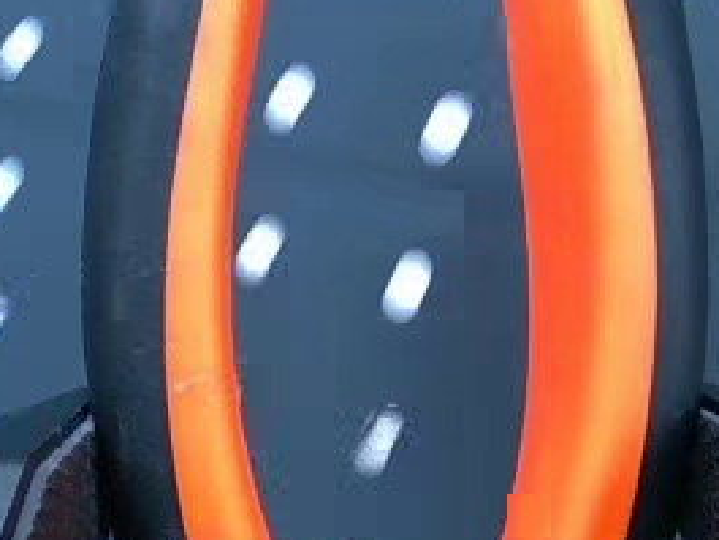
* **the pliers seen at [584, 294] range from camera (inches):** 3.4
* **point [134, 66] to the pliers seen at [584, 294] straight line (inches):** 1.6
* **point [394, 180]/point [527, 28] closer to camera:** point [527, 28]
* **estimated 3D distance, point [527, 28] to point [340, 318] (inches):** 2.8
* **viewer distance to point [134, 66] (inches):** 3.4
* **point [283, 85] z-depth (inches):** 6.2
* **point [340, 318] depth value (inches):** 6.1
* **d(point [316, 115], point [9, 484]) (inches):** 3.7
